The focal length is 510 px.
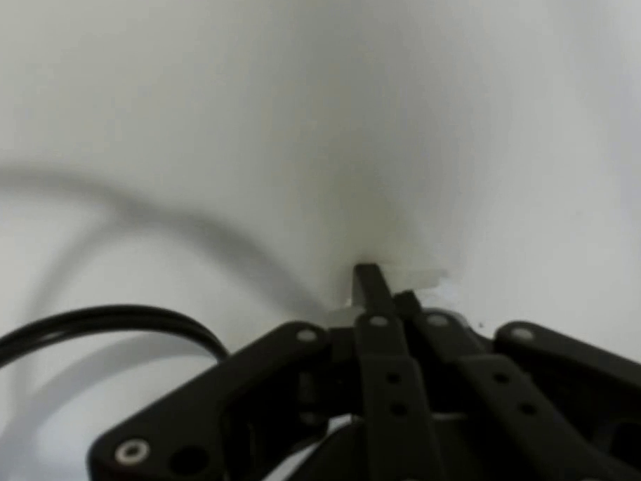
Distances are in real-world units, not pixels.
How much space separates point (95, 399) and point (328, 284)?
0.085 m

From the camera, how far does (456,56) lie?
0.152 metres

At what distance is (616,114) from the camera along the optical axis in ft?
0.563

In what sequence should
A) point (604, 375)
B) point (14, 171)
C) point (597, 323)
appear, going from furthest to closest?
point (597, 323) → point (14, 171) → point (604, 375)

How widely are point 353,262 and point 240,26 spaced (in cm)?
7.9

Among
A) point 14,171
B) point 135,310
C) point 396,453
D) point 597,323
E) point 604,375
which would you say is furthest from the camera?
point 597,323

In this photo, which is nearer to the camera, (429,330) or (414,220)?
(429,330)

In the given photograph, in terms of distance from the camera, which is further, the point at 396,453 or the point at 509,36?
the point at 509,36

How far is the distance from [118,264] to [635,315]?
0.624 feet

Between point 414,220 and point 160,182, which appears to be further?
point 414,220

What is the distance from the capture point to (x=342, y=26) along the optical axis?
0.141 meters

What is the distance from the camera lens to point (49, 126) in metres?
0.132

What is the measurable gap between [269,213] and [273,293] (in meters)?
0.027

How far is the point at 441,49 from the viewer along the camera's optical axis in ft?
0.491

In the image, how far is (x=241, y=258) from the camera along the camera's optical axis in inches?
6.24

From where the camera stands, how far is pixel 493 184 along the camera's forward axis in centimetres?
17.0

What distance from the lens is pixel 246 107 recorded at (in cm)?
14.2

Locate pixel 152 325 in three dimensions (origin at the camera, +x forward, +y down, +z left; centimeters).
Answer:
(15.6, 2.6, 5.2)

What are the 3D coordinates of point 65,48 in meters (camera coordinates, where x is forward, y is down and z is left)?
(0.126, -0.049, 0.064)

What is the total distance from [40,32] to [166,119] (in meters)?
0.036

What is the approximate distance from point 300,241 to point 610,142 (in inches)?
4.19

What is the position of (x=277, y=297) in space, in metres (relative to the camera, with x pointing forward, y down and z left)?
(0.166, 0.018, 0.014)

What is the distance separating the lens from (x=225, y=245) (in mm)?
156
